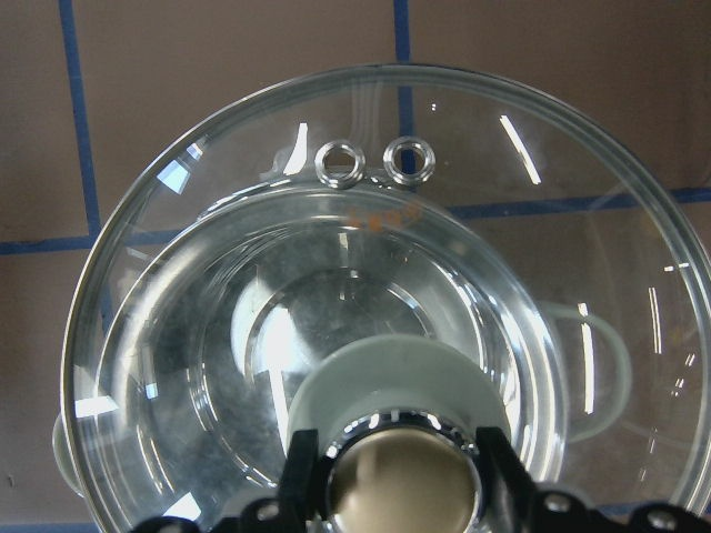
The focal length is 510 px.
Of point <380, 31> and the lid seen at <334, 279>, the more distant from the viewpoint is point <380, 31>.
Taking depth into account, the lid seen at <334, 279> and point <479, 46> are 0.202 m apart.
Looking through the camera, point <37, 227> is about 0.393 m away.
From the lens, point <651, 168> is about 0.359 m away.
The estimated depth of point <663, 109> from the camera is 0.352 m.
